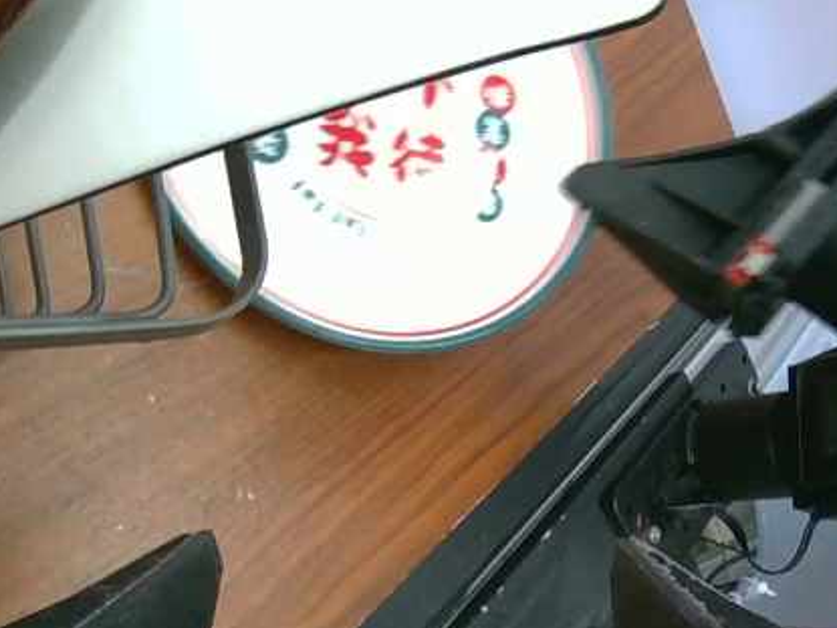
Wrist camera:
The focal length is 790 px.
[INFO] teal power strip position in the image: no teal power strip in this image
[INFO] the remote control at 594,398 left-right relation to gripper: not found
